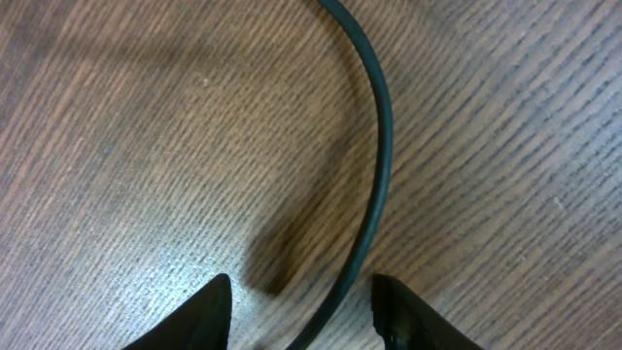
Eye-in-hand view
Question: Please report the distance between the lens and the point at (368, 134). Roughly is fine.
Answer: 9 centimetres.

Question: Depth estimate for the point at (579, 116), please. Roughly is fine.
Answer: 9 centimetres.

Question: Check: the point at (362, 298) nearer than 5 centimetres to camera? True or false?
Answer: False.

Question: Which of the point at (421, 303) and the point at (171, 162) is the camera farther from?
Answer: The point at (171, 162).

